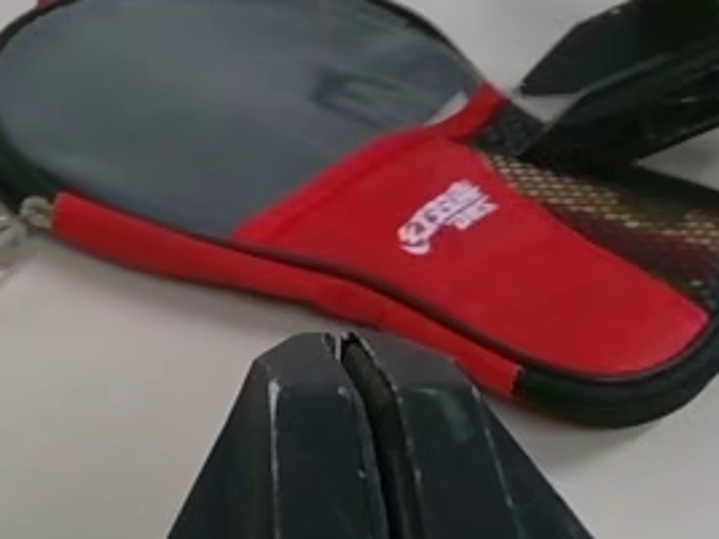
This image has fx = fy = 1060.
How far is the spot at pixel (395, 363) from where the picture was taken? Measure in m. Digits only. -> 0.085
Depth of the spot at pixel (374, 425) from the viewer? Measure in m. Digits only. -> 0.076
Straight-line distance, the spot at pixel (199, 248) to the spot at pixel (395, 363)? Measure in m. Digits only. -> 0.219
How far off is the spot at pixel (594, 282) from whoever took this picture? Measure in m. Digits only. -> 0.301
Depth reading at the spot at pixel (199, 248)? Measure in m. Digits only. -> 0.298
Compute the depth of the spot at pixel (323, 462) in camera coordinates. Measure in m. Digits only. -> 0.071
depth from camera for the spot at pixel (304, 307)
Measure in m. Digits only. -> 0.304
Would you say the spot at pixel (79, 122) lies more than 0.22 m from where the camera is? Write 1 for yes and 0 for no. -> 1
